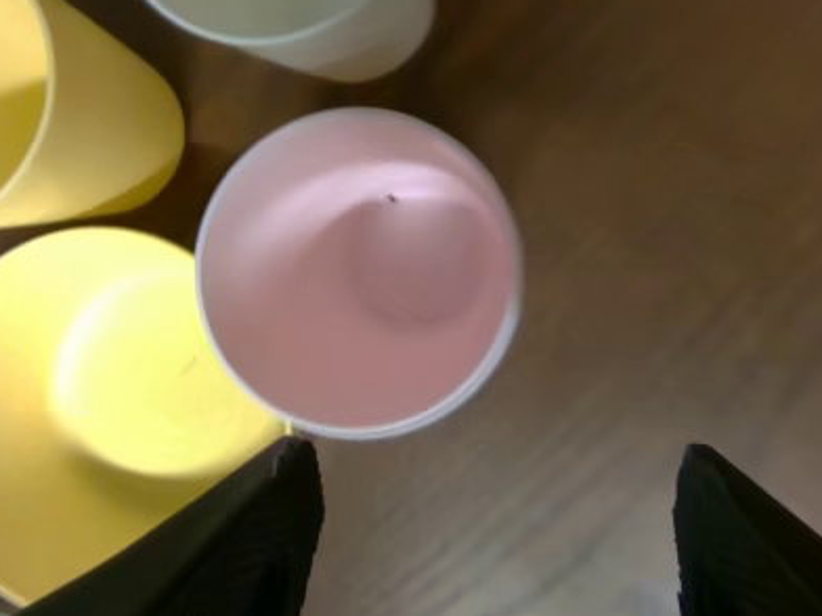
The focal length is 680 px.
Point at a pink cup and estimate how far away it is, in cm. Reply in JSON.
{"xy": [357, 273], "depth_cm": 23.7}
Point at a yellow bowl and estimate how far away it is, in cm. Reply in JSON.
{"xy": [89, 388], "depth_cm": 24.8}
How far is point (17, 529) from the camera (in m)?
0.22
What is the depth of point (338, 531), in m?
0.24
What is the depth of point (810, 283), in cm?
22.8
